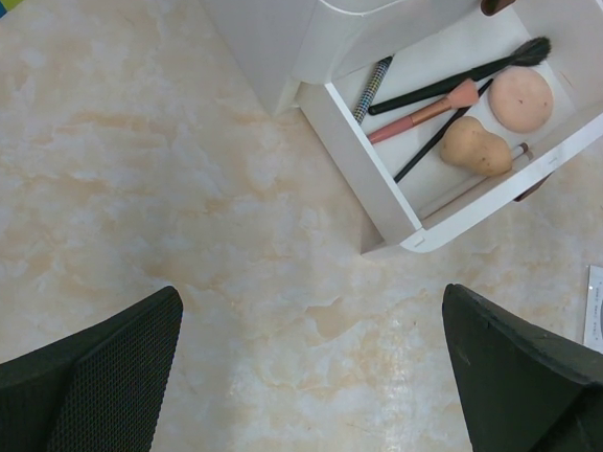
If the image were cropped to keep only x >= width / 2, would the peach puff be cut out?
No

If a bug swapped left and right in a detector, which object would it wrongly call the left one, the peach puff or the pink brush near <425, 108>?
The peach puff

